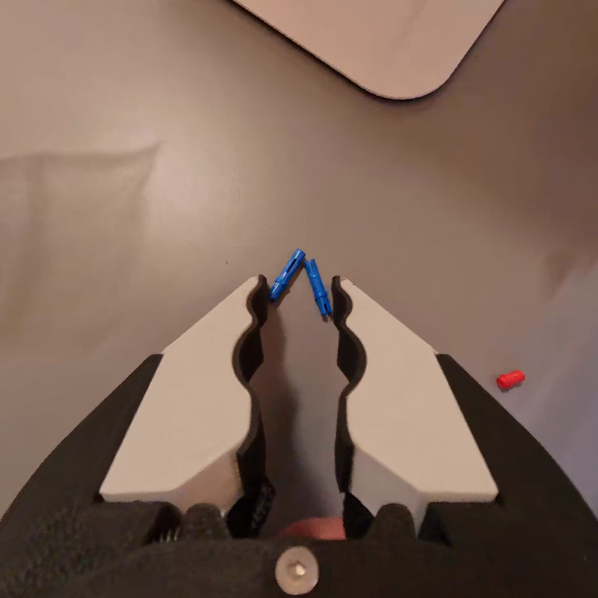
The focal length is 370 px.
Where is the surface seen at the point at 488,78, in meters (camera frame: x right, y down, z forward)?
(0.090, -0.104, 0.180)

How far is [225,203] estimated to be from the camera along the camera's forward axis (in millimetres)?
162

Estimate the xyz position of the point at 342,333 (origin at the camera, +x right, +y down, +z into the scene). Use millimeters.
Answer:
(12, 10, 104)

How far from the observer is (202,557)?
49 millimetres

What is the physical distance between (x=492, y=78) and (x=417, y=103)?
0.129ft

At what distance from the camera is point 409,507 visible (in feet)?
0.202

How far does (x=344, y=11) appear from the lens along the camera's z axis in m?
0.178

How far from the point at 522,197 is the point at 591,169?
1.47 inches

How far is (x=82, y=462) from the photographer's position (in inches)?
2.59

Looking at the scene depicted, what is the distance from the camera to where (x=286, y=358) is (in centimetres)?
15.1

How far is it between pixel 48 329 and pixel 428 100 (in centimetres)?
19.4

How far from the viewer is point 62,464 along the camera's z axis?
6.5 centimetres

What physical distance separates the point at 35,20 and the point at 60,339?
14.4 cm

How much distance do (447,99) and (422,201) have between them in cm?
5.2

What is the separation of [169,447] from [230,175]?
126 millimetres

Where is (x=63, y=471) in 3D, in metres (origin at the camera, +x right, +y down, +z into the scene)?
(-0.042, 0.031, 0.064)

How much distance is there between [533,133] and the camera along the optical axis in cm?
17.6

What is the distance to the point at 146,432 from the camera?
71 mm
